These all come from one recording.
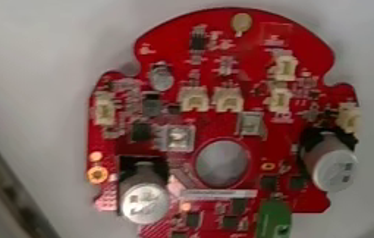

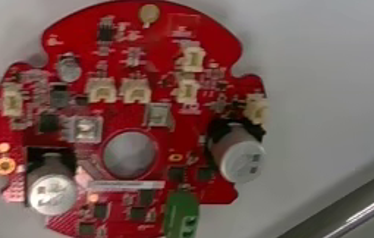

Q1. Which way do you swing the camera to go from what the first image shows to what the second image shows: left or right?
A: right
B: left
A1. A

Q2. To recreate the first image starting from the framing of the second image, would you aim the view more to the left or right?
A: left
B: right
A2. A

